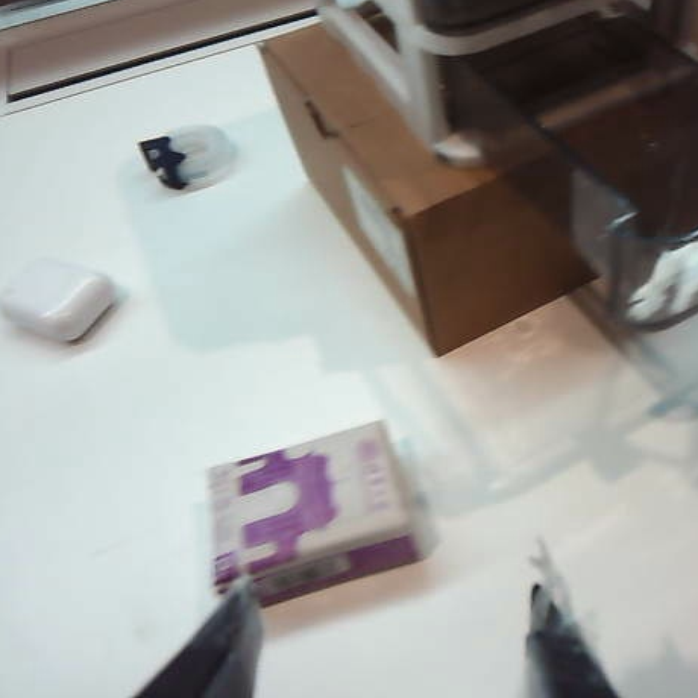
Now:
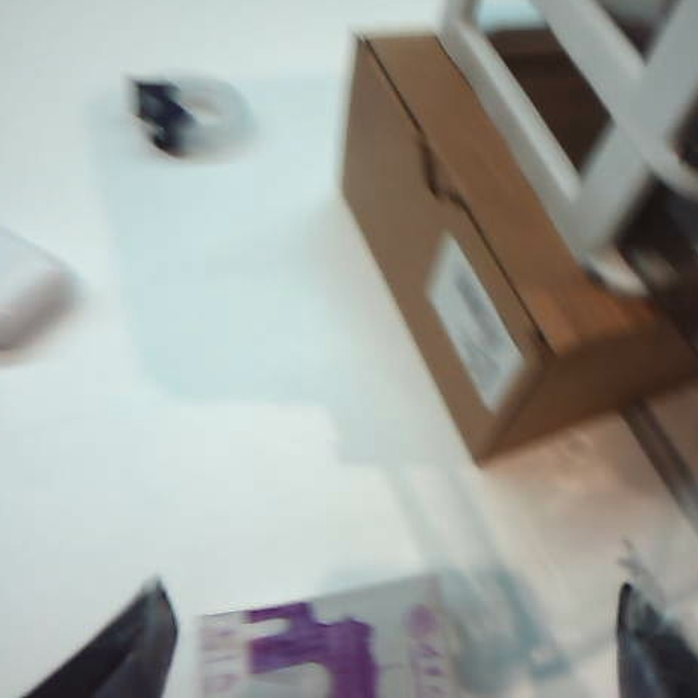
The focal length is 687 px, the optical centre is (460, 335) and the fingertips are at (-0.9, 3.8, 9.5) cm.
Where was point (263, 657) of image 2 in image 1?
[249, 485]
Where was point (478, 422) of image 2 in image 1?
[416, 312]
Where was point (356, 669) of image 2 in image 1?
[316, 484]
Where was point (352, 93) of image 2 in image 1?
[275, 92]
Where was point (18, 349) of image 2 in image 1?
[88, 340]
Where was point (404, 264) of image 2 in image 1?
[348, 214]
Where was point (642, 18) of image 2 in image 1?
out of view
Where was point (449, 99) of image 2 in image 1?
[329, 65]
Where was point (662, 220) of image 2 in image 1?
[473, 94]
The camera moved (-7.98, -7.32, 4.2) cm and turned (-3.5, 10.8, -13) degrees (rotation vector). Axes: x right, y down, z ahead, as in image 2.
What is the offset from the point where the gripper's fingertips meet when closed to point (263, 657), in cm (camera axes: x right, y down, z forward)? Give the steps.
Same point in image 1: (249, 485)
Lens distortion: small
Corrected for the turn = (249, 485) rotated by (3.5, -10.8, 13) degrees = (74, 382)
Parallax in y = 382 - 657 = -275 px
Pixels from centre = 382 - 335 = 47 px
Depth = (focal length × move down - pixels from centre × move ahead) / parallax = (687 × (-7.32) - 47 × 4.2) / (-275) = (-5028.84 - 197.4) / (-275) = -5226.24 / (-275) = 19.0 cm
Right of the camera = (x - centre x) × depth / focal length = (263 - 460) × 19.0 / 687 = -5.4 cm
Down from the camera = (y - centre y) × depth / focal length = (657 - 335) × 19.0 / 687 = 8.9 cm
From the fingertips = (right, down, depth) - fingertips = (-5.4, 8.9, 19.0) - (-0.9, 3.8, 9.5) = (-4.5, 5.1, 9.5) cm
Would closing now pinch that exact spot? no
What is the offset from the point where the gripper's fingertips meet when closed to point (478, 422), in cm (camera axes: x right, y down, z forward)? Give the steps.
Same point in image 1: (416, 312)
Lens distortion: small
Corrected for the turn = (416, 312) rotated by (3.5, -10.8, 13) degrees = (295, 244)
Parallax in x = 295 - 478 = -183 px
Pixels from centre = 295 - 460 = -165 px
Depth = (focal length × move right - pixels from centre × move ahead) / parallax = (687 × (-7.98) - (-165) × 4.2) / (-183) = (-5482.26 - (-693)) / (-183) = -4789.26 / (-183) = 26.2 cm
Right of the camera = (x - centre x) × depth / focal length = (478 - 460) × 26.2 / 687 = 0.7 cm
Down from the camera = (y - centre y) × depth / focal length = (422 - 335) × 26.2 / 687 = 3.3 cm
From the fingertips = (right, down, depth) - fingertips = (0.7, 3.3, 26.2) - (-0.9, 3.8, 9.5) = (1.6, -0.5, 16.7) cm
Would closing now pinch that exact spot? no
